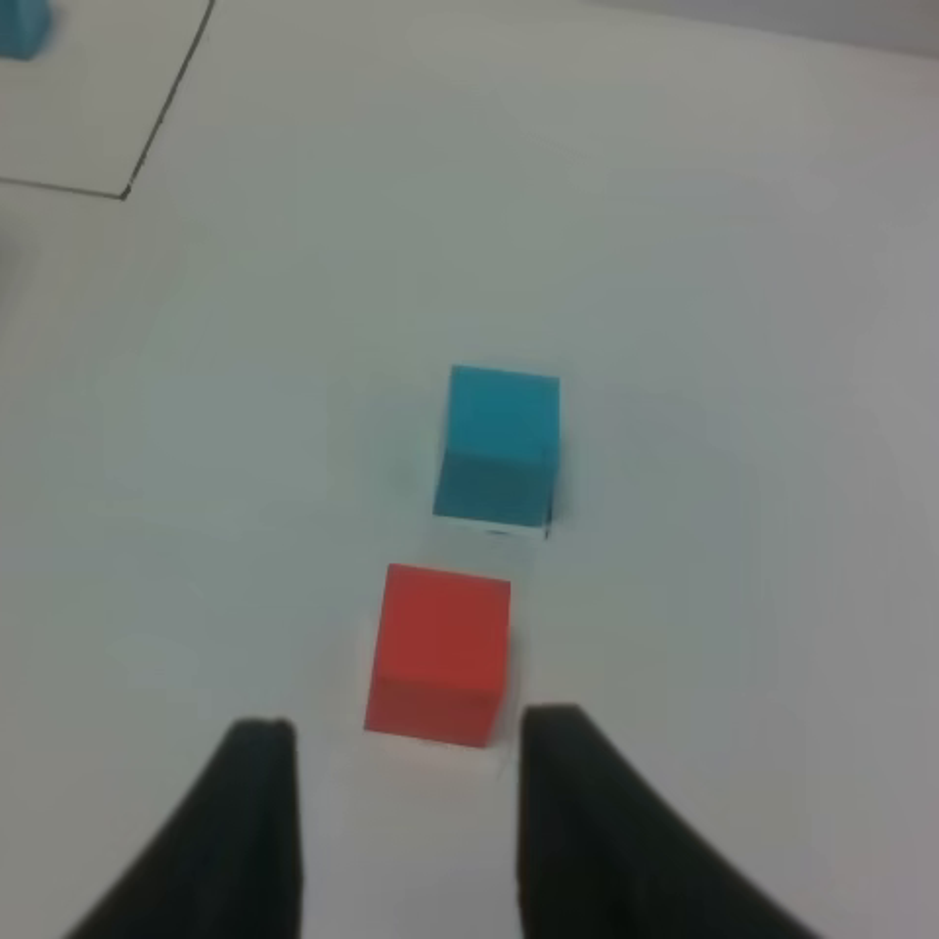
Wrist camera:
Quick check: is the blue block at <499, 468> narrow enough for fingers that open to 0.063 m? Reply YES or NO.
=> YES
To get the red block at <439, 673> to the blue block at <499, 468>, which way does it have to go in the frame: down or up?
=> up
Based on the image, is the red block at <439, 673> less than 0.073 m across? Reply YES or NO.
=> YES
